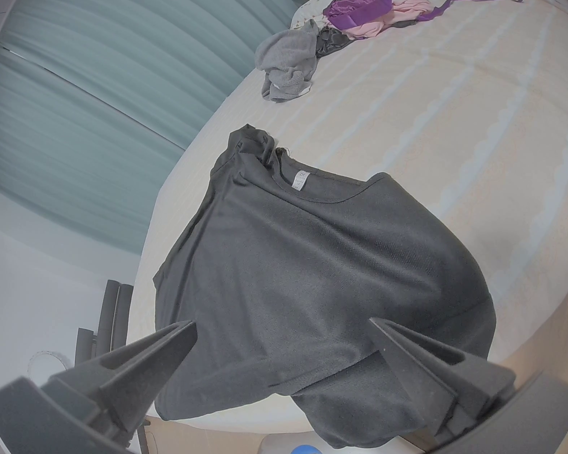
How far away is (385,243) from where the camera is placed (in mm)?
141

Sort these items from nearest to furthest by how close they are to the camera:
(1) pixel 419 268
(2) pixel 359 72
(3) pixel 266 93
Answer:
(1) pixel 419 268 → (2) pixel 359 72 → (3) pixel 266 93

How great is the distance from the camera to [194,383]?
0.709 ft

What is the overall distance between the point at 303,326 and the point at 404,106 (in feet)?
0.90

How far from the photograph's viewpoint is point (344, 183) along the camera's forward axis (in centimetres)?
20.2

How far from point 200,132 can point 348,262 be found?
1.23 m

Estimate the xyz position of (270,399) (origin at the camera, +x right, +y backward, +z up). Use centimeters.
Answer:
(-1.3, -15.2, -18.1)

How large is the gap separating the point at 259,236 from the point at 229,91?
1.51 metres

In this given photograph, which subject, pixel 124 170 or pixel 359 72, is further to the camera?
pixel 124 170

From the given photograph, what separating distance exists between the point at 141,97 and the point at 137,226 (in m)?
1.41

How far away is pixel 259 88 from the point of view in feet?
1.97

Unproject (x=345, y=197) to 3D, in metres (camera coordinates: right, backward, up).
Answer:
(0.061, -0.180, 0.029)

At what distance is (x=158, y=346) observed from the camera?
0.06 m

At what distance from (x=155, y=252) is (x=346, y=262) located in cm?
74.2

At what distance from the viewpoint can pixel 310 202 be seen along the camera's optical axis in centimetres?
20.5

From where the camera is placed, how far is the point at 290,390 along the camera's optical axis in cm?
13.0

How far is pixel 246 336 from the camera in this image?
193 mm

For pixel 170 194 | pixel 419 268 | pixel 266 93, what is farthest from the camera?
pixel 170 194

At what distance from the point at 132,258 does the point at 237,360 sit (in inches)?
105.09

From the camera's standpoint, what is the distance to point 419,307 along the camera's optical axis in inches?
4.15

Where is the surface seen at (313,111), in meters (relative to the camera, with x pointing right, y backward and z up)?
(0.053, -0.300, 0.205)

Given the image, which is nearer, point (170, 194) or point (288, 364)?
point (288, 364)

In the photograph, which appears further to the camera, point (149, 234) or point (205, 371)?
point (149, 234)
